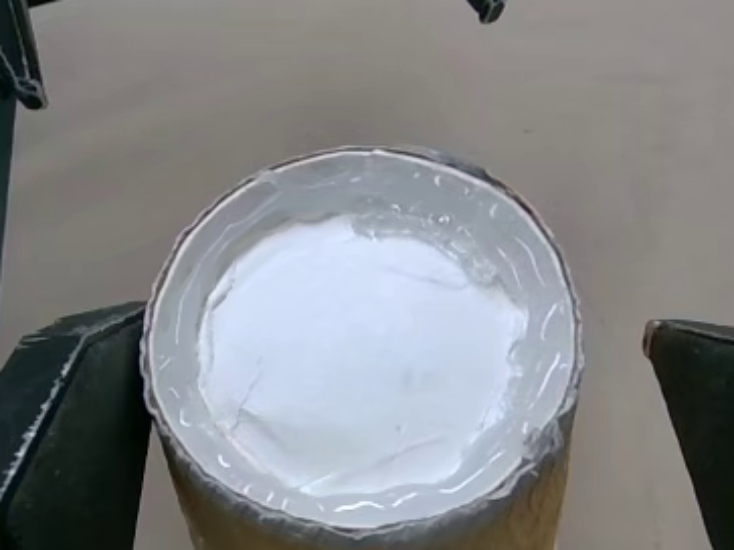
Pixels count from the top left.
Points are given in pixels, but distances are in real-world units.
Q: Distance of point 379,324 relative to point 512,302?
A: They're about 1.6 cm apart.
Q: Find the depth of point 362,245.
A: 9.7 cm from the camera.
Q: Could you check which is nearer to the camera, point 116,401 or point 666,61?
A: Point 116,401 sits closer.
